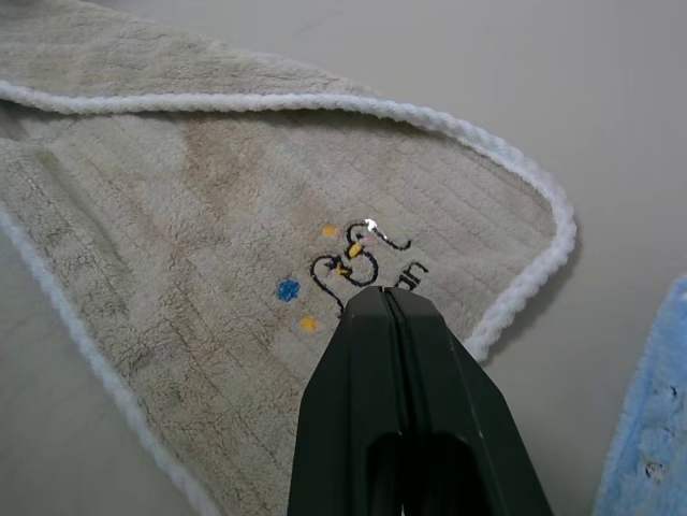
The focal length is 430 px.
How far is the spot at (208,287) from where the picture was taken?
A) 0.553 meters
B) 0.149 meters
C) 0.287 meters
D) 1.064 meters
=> B)
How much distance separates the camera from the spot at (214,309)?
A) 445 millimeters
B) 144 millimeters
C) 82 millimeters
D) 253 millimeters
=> B)
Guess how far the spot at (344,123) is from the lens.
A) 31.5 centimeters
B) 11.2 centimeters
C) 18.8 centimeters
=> C)
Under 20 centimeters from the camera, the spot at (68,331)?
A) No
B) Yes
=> B)
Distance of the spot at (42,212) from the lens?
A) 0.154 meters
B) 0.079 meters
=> A)
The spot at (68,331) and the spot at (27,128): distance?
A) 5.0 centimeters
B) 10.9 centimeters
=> B)
